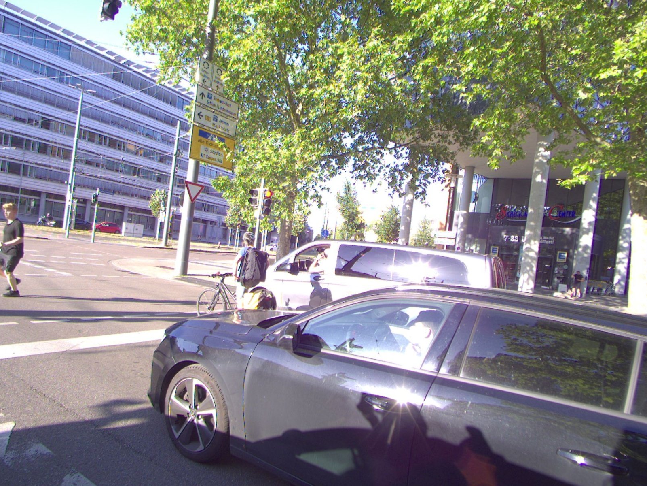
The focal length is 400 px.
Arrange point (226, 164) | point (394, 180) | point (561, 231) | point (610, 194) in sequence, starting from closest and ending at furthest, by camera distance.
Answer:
point (226, 164) < point (394, 180) < point (561, 231) < point (610, 194)

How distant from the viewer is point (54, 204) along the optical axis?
55.8 metres

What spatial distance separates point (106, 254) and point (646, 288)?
2213 cm

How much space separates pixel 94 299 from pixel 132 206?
6208cm

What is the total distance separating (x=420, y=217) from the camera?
2136 inches

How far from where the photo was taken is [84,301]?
25.9 feet

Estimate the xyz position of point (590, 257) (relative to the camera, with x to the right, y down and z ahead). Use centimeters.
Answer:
(1817, 100, 2778)

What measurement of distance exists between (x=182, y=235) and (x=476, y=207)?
53.3 m

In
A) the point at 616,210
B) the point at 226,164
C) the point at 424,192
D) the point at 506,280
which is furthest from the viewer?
the point at 616,210

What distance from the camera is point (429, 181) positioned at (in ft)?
75.1

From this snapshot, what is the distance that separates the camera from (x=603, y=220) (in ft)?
112

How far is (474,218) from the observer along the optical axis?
130 ft

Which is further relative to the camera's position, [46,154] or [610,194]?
[46,154]

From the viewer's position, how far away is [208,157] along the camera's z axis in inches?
587

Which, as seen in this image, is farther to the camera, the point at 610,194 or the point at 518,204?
the point at 518,204

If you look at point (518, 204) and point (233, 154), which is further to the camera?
point (518, 204)

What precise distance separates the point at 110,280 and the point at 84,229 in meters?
40.8

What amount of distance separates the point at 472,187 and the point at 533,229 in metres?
13.0

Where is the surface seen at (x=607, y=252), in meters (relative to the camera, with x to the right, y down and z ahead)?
(24.20, 0.82, 34.81)

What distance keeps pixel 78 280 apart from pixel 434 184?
1795cm

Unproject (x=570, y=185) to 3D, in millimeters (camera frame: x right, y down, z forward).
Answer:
(6953, -1563, 11537)

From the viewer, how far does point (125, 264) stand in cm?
1711

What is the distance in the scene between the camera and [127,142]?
62427 mm
